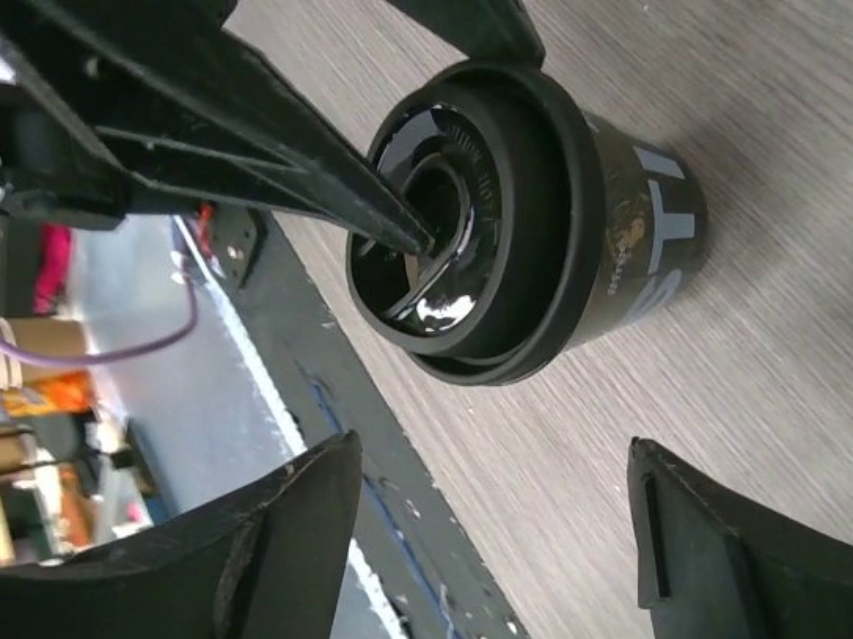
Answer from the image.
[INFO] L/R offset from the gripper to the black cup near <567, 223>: Right: 1.8 cm.
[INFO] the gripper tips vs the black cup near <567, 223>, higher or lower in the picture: Lower.
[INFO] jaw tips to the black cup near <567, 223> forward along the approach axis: 4.1 cm.
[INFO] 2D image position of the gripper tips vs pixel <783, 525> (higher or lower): Higher.
